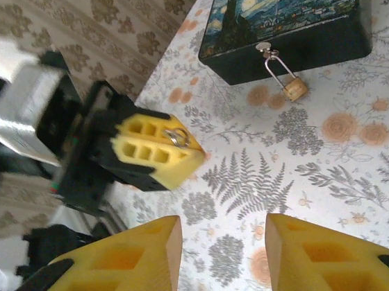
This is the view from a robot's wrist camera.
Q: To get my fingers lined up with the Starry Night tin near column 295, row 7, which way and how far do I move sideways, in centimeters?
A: Maybe 10.0 cm to the right.
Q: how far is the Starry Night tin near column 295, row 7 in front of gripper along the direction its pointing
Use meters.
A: About 0.317 m.
